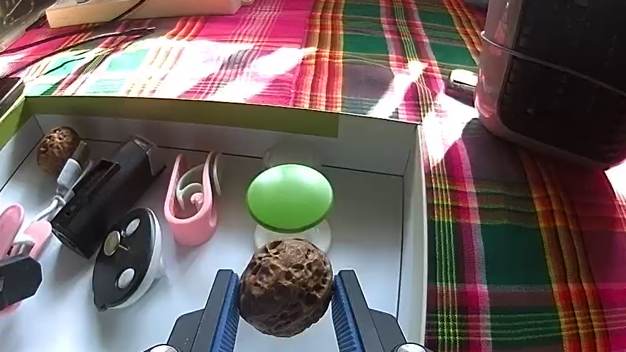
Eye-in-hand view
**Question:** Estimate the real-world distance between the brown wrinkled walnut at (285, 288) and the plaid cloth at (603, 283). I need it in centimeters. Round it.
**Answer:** Roughly 17 cm.

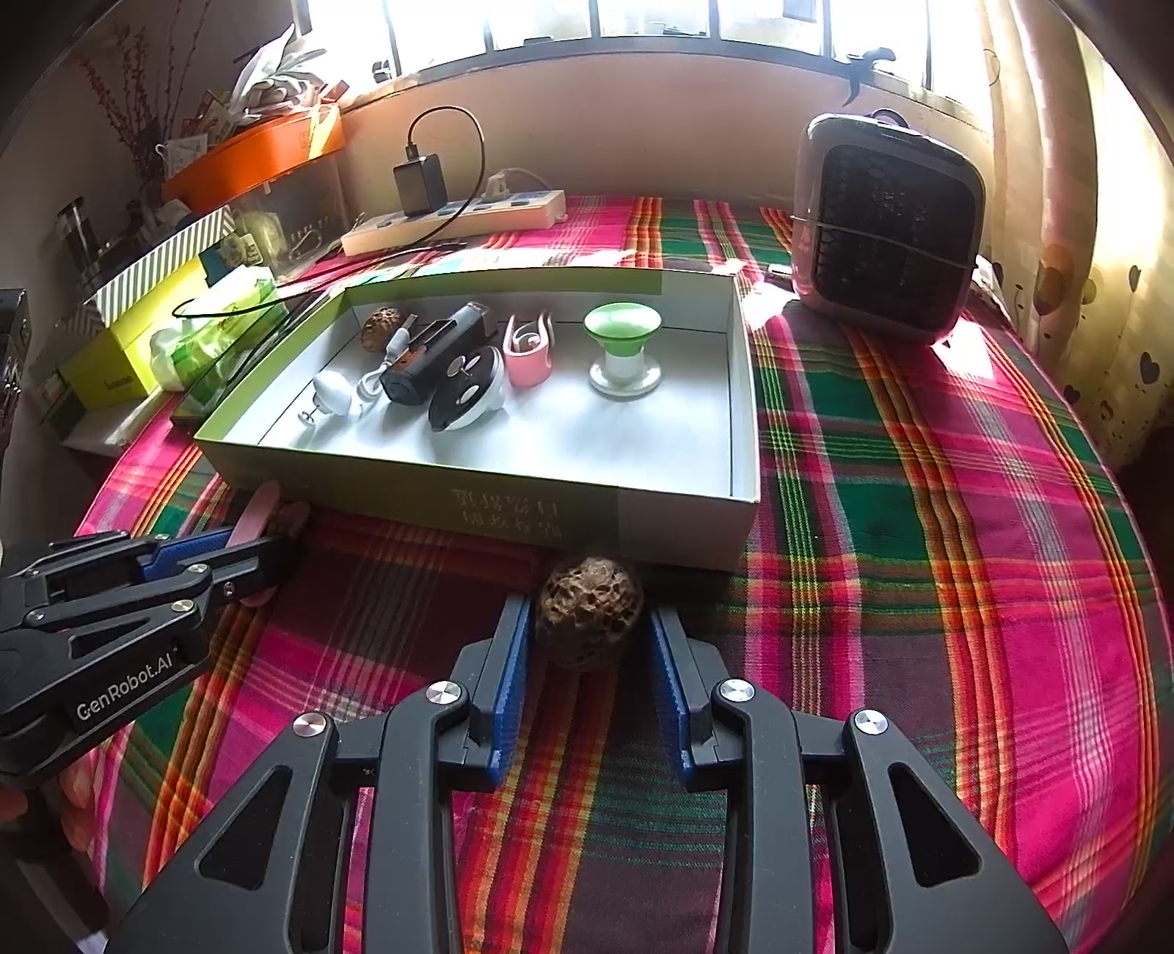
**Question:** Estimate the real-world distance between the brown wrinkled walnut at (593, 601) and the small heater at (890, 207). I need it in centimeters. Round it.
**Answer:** Roughly 25 cm.

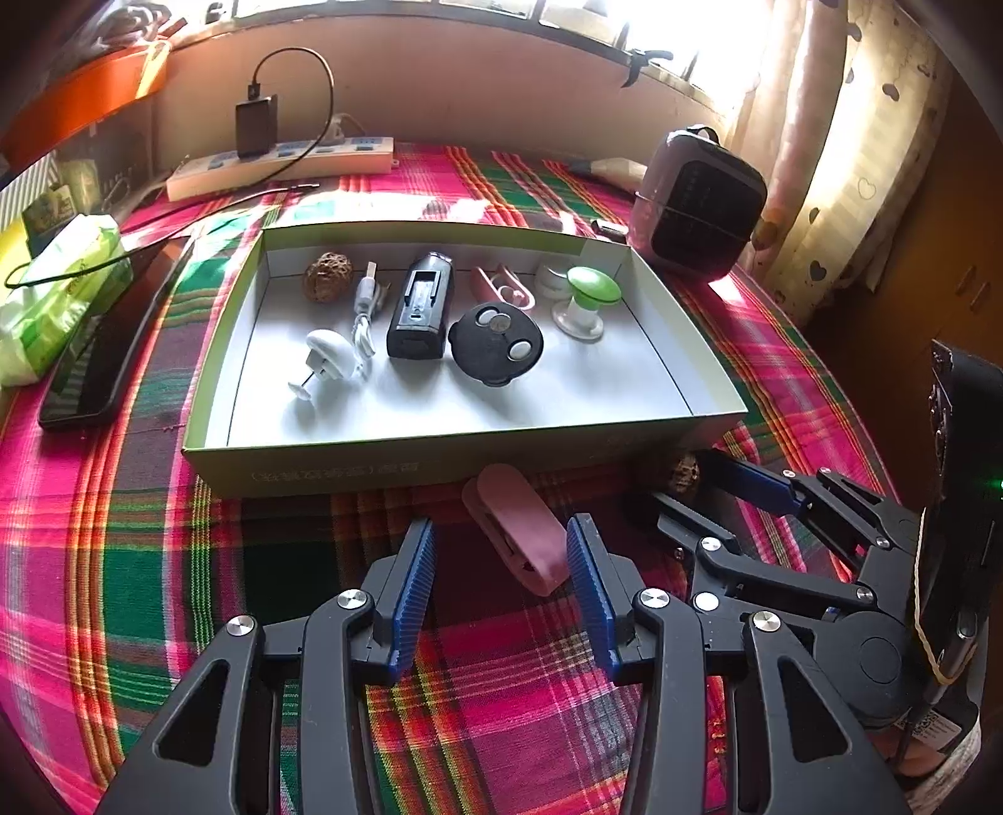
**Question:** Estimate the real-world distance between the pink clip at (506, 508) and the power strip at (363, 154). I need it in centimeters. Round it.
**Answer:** Roughly 36 cm.

